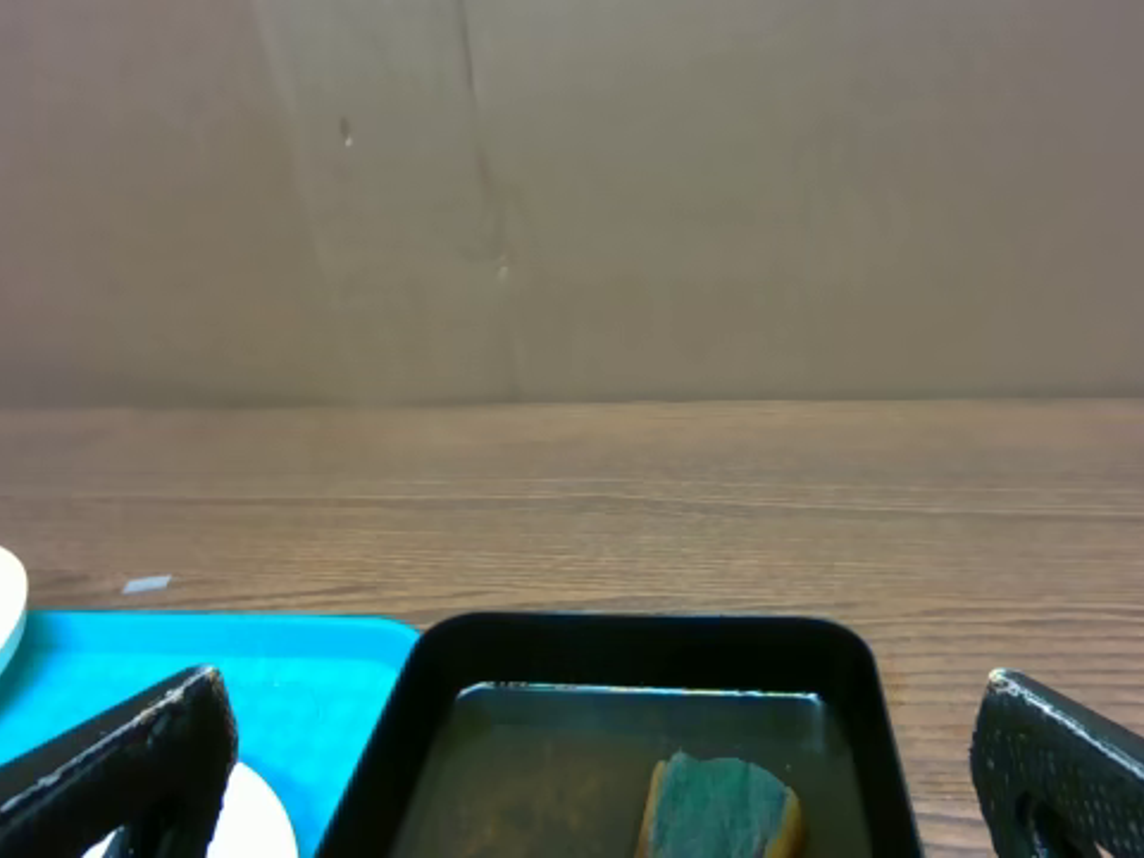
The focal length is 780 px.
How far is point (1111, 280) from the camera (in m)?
0.54
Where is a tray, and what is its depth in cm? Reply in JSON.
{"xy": [306, 666], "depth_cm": 37.2}
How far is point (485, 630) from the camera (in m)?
0.33
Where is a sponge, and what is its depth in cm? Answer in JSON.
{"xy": [725, 811], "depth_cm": 25.2}
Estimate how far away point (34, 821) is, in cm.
6.4
